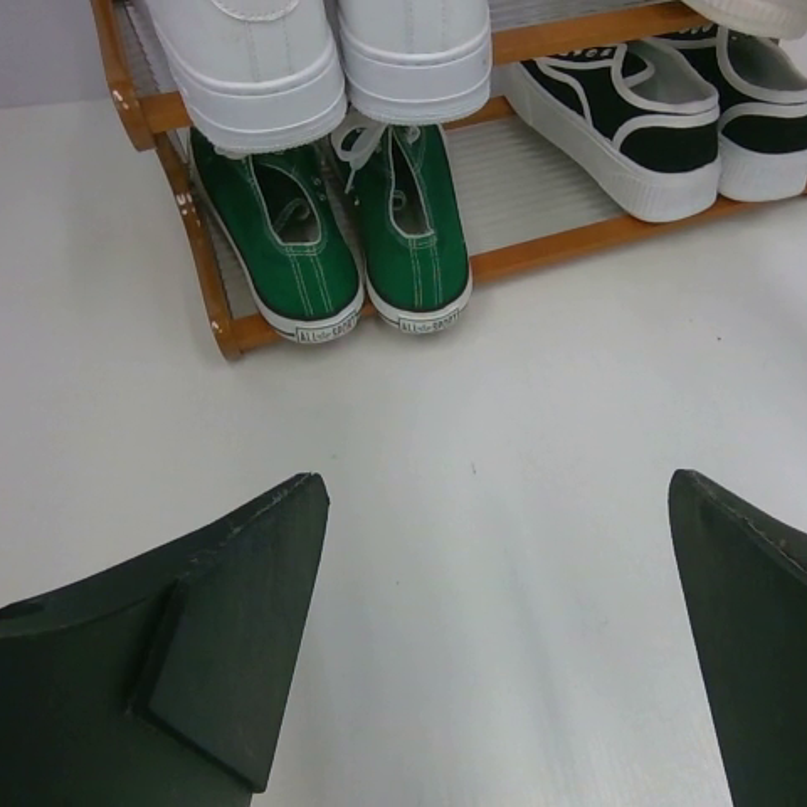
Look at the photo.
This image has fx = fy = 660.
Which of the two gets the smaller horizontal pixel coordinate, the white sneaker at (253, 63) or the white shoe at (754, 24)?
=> the white sneaker
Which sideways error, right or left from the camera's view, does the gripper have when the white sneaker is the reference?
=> right
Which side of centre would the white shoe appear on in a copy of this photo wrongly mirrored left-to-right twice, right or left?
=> right
